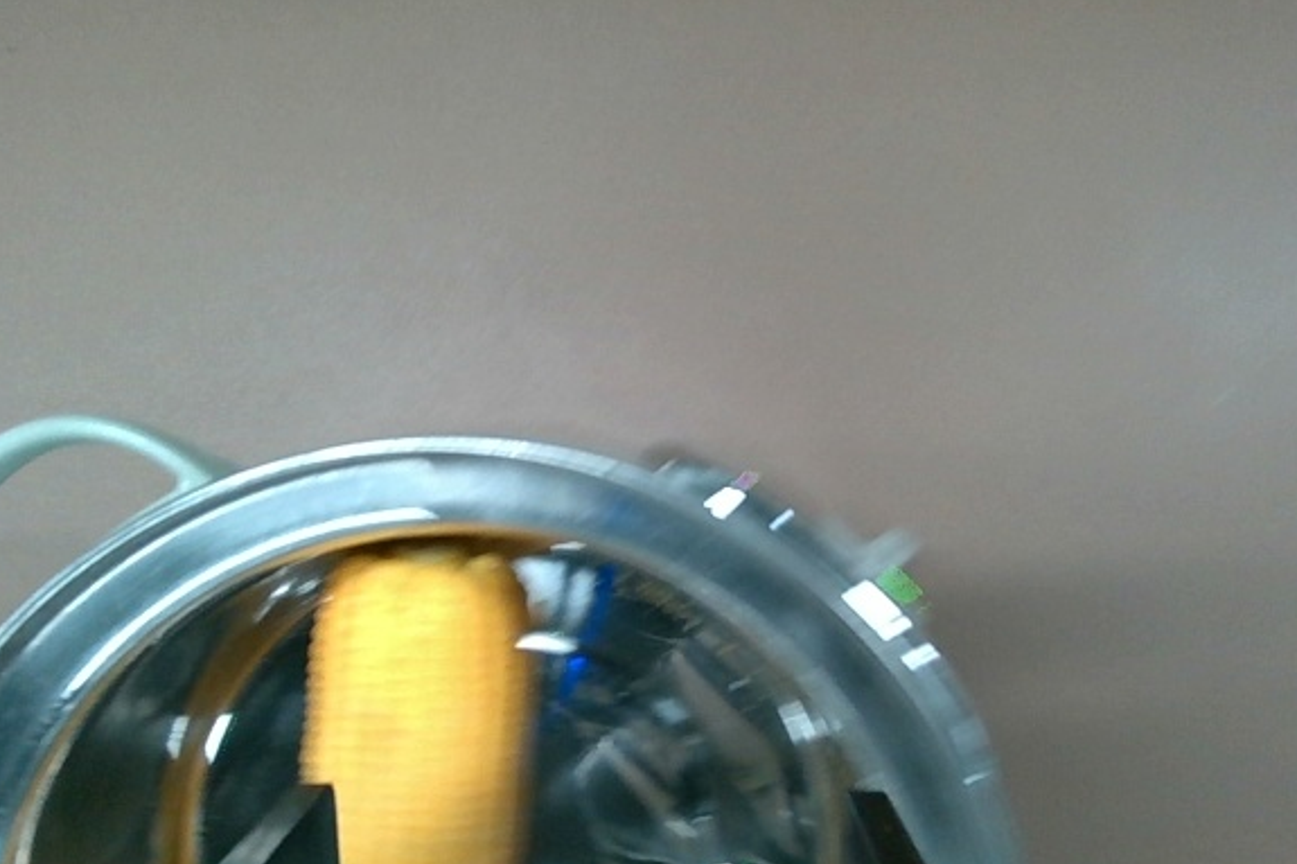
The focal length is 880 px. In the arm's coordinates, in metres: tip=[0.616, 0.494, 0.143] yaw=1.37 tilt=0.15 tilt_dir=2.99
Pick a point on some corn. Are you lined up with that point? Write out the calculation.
Corn: at (420, 684)
Where the gripper would land: (617, 712)
Offset right in the image ≈ -0.043 m
Offset up in the image ≈ 0.018 m
Image right, in the arm's axes = (cos(yaw), sin(yaw)) = (cos(1.37), sin(1.37)) = (0.199, 0.980)
Image up, in the arm's axes = (-sin(yaw), cos(yaw)) = (-0.980, 0.199)
Move = offset right × image right + offset up × image up = -0.043 × (0.199, 0.980) + 0.018 × (-0.980, 0.199) = (-0.026, -0.039) m
New position = tip + move = (0.616, 0.494) + (-0.026, -0.039) = (0.590, 0.455) m
Distance to move = √((-0.026)² + (-0.039)²) = 0.047 m
Lined up (within 0.02 m)? 0.047 ≥ 0.02, so no
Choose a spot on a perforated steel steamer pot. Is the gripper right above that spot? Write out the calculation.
Perforated steel steamer pot: at (136, 718)
Where the gripper would land: (617, 712)
Offset right in the image ≈ -0.112 m
Offset up in the image ≈ 0.010 m
Image right, in the arm's axes = (cos(yaw), sin(yaw)) = (cos(1.37), sin(1.37)) = (0.199, 0.980)
Image up, in the arm's axes = (-sin(yaw), cos(yaw)) = (-0.980, 0.199)
Move = offset right × image right + offset up × image up = -0.112 × (0.199, 0.980) + 0.010 × (-0.980, 0.199) = (-0.032, -0.108) m
New position = tip + move = (0.616, 0.494) + (-0.032, -0.108) = (0.584, 0.386) m
Distance to move = √((-0.032)² + (-0.108)²) = 0.113 m
Lined up (within 0.02 m)? 0.113 ≥ 0.02, so no
